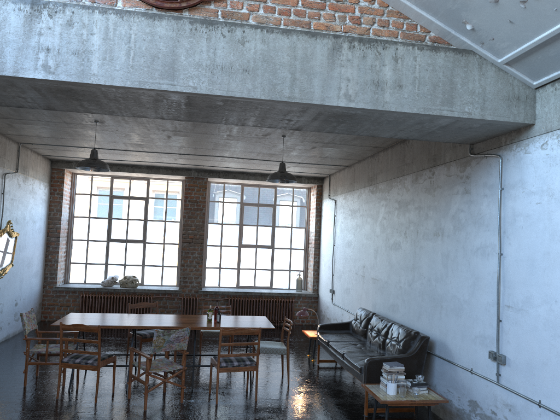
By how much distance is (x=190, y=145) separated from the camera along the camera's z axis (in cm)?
919

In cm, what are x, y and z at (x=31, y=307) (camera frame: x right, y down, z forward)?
(-560, 220, 1094)

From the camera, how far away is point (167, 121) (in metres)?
7.33

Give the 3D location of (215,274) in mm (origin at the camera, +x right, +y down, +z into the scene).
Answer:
(-1757, 1743, 13152)

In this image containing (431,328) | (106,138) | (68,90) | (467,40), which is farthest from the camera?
(106,138)

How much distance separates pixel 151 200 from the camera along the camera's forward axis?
12982 millimetres

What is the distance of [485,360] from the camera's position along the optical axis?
5.33 metres

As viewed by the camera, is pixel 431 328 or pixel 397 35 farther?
pixel 431 328

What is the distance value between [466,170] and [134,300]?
28.6ft

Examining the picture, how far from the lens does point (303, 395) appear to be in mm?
6898

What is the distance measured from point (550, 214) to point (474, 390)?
89.6 inches

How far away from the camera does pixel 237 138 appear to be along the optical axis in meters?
8.30

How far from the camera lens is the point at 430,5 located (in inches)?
174

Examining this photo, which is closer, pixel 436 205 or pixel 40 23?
pixel 40 23

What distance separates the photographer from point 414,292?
717 cm

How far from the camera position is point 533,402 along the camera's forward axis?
453 centimetres

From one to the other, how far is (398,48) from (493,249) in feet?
7.92

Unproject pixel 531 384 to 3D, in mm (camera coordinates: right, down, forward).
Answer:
(2385, 1655, 4593)

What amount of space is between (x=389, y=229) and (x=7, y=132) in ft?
22.8

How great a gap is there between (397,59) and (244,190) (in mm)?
9158

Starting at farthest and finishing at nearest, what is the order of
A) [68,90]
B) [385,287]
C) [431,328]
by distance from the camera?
[385,287]
[431,328]
[68,90]

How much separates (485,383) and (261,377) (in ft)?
11.8
